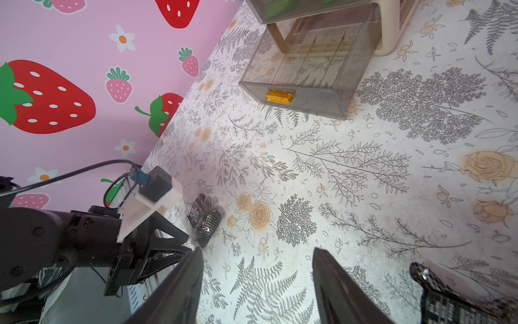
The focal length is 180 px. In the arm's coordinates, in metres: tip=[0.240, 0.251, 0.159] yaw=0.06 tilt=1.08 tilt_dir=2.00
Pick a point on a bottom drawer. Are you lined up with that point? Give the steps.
Bottom drawer: pixel (313, 99)
Where the gripper would land, going straight down: (331, 266)
Error right in the picture ~ 0.023 m, after correcting for the viewing angle (in raw pixels, the point is left of the landing spot)
Error up in the picture ~ 0.189 m
Picture right, in the arm's axes = (cos(yaw), sin(yaw)) = (cos(0.06), sin(0.06)) = (0.998, 0.060)
Picture up, in the arm's axes = (-sin(yaw), cos(yaw)) = (-0.060, 0.998)
Move = error right * picture right + error up * picture up = 0.023 * (0.998, 0.060) + 0.189 * (-0.060, 0.998) = (0.012, 0.190) m
New position = tip + move = (0.240, 0.251) + (0.012, 0.190) = (0.252, 0.441) m
Length of the move = sqrt(0.012**2 + 0.190**2) = 0.190 m
Lined up (within 0.02 m)? 0.190 >= 0.02, so no
